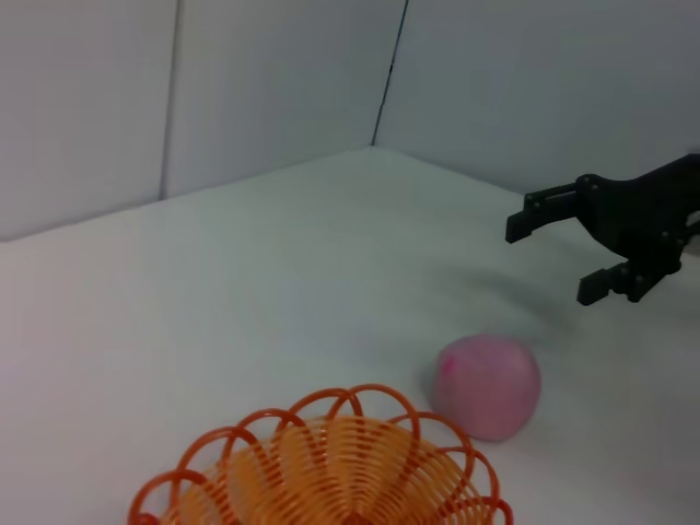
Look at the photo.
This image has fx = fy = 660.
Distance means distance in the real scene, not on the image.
point-to-point distance the spot at 646,150–the spot at 438,409: 0.501 meters
the spot at 438,409 distance from viewpoint: 0.387 meters
the spot at 646,150 camera range: 0.744 meters
depth at the spot at 360,450: 0.314 meters
